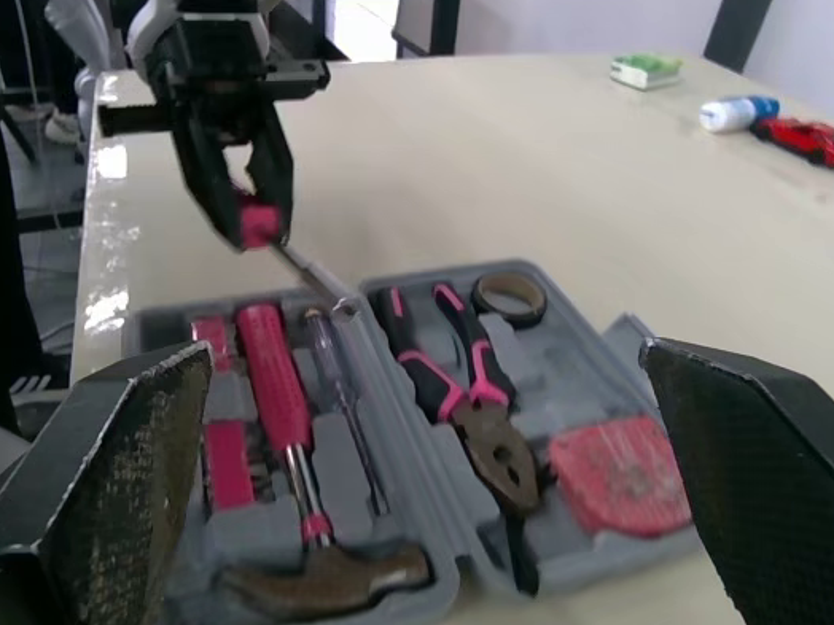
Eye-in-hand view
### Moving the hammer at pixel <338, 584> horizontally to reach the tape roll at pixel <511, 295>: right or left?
Right.

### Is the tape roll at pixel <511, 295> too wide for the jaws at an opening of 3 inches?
No.

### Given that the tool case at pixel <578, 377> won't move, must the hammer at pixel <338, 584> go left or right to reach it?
Right.

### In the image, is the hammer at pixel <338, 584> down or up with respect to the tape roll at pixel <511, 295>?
Down.

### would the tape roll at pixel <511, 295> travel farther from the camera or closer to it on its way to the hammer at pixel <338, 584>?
Closer.

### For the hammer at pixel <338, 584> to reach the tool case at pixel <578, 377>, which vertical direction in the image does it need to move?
Up.

